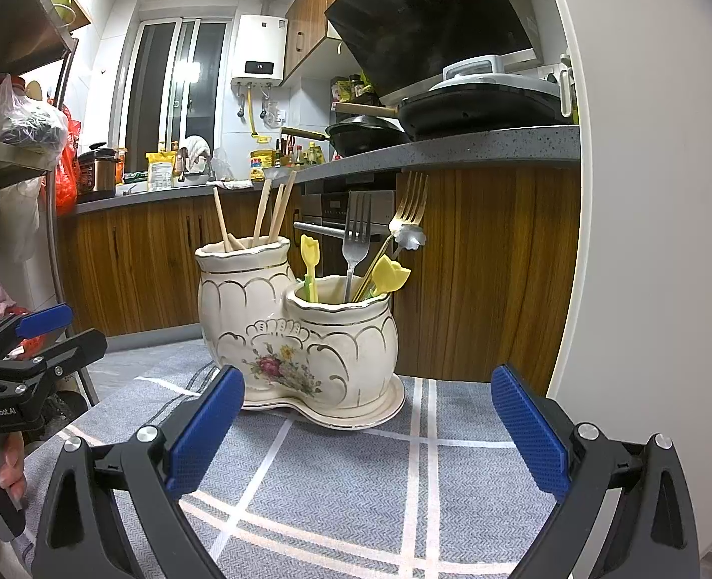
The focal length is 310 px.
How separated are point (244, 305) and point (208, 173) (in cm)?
182.4

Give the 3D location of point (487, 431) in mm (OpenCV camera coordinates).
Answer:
(113, 124, 231)

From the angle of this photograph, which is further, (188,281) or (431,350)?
(188,281)

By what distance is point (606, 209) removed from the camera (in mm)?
183

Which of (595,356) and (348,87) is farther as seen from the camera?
(348,87)

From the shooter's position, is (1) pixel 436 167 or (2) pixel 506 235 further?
(1) pixel 436 167

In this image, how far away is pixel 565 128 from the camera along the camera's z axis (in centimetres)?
25.7

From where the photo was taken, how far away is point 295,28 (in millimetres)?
1421

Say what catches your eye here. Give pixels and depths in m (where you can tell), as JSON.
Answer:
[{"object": "grey checked cloth", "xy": [359, 480], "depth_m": 0.193}, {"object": "cream double ceramic utensil holder", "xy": [293, 335], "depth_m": 0.220}, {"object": "small spoon", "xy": [407, 236], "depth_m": 0.248}, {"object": "white wall panel", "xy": [669, 205]}]

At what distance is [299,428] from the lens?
0.813 feet

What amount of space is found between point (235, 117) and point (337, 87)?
0.74 m

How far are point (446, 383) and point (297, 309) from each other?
185mm

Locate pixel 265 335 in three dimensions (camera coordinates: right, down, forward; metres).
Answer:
(-0.069, 0.035, 0.226)

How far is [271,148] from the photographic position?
1.80m

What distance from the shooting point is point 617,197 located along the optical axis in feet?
0.56

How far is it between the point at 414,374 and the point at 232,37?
8.013ft

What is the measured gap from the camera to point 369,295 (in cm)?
24.3

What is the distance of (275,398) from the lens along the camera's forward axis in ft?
0.84
